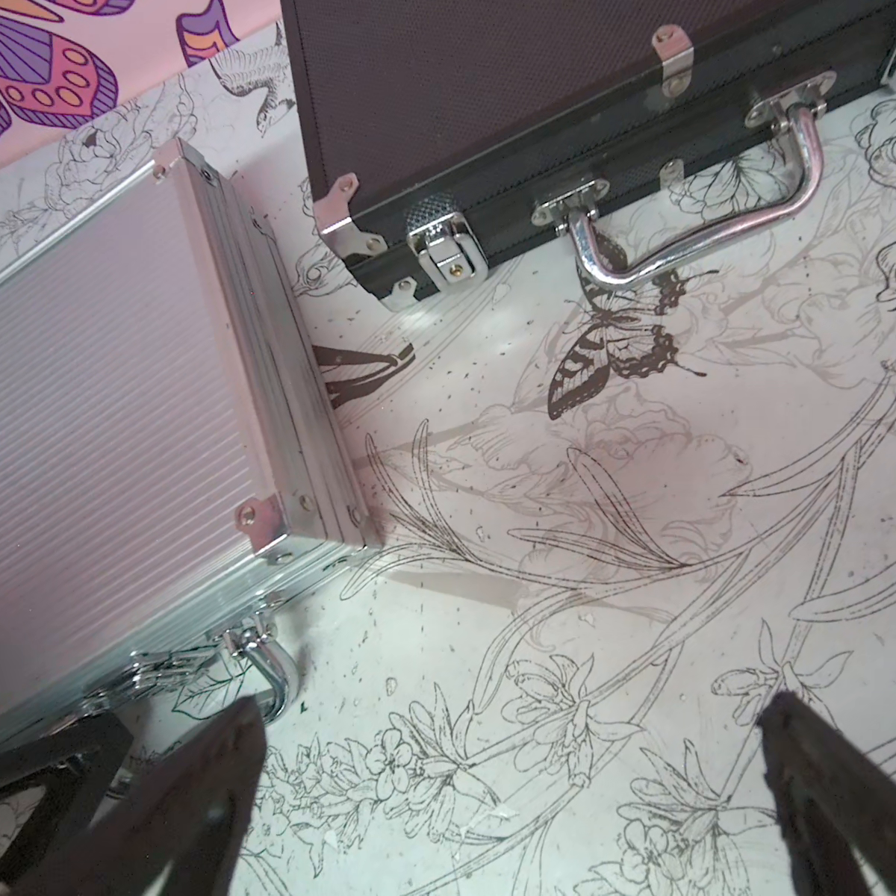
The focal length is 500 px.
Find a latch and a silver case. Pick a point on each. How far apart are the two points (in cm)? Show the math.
Latch: pixel (443, 240), depth ≈ 21.5 cm
Silver case: pixel (109, 402), depth ≈ 21.9 cm
Difference across the image ≈ 16.0 cm
Depth difference = 21.9 - 21.5 = 0.4 cm
Total distance = sqrt(difference across the image^2 + depth difference^2) = sqrt(16.0^2 + 0.4^2) = 16.0 cm
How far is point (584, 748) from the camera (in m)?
0.186
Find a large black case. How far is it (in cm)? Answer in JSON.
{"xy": [492, 122], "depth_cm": 19.9}
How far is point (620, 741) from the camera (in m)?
0.183
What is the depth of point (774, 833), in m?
0.164
